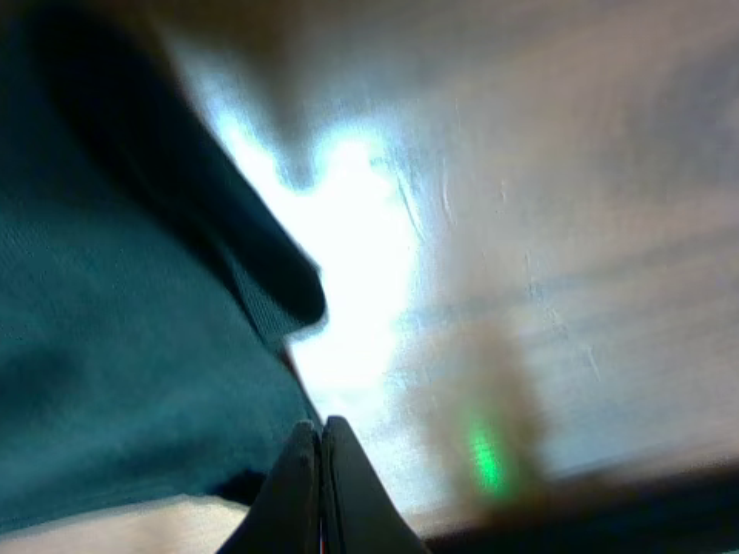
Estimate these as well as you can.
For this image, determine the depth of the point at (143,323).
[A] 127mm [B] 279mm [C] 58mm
[A] 127mm

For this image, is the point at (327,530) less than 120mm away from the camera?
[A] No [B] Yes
[B] Yes

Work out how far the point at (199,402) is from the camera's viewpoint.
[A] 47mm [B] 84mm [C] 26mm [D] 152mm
[D] 152mm

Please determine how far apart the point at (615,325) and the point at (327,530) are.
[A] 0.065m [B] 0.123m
[B] 0.123m

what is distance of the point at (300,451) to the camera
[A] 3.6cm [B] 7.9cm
[B] 7.9cm

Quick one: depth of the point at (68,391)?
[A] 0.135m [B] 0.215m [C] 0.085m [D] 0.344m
[A] 0.135m

